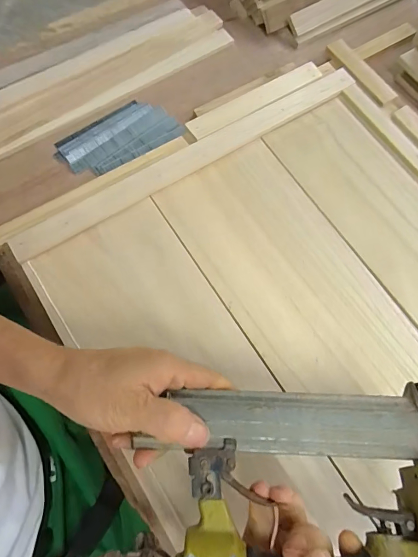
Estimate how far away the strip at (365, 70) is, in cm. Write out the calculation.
Endpoints: (330, 43), (392, 101)
True size ≈ 10.7 cm
Size in pixels = sqrt((392 - 330)^2 + (101 - 43)^2) = 85 px
Focal length ≈ 370 px
Depth = focal length * true size / size in pixels = 370 * 10.7 / 85 = 46.6 cm
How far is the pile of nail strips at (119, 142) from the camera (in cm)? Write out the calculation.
Endpoints: (58, 161), (164, 109)
True size ≈ 13.8 cm
Size in pixels = sqrt((164 - 58)^2 + (161 - 109)^2) = 118 px
Depth = focal length * true size / size in pixels = 370 * 13.8 / 118 = 43.3 cm
